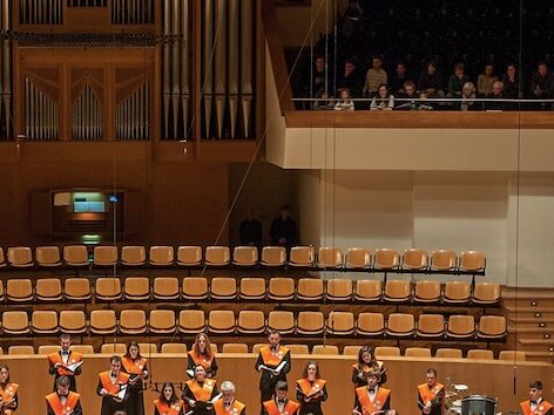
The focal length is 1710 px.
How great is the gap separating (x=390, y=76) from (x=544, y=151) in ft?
6.95

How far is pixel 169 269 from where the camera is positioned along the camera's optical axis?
1974 cm

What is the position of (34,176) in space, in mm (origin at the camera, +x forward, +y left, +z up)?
(20879, 2976, 387)

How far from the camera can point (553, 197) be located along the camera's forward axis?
19.8 m

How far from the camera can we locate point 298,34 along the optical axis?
21.1 meters

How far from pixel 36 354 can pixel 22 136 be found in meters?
3.20

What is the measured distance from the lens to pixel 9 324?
17.7 metres

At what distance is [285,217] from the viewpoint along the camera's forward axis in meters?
21.0

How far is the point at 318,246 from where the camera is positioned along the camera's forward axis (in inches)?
811

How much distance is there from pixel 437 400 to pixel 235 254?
13.7 feet

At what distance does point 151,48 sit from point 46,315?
3572 mm

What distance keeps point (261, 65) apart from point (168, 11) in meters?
1.28

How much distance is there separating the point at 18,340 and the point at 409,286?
14.0 ft

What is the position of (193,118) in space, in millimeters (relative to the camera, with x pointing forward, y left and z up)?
(19930, 978, 1032)

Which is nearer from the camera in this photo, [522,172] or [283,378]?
[283,378]

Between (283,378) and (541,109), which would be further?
(541,109)

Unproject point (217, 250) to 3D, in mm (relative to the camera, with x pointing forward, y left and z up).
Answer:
(19291, 668, -483)

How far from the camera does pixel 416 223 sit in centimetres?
2019

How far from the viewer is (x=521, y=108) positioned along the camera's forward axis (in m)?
19.1

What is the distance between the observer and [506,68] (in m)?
20.1
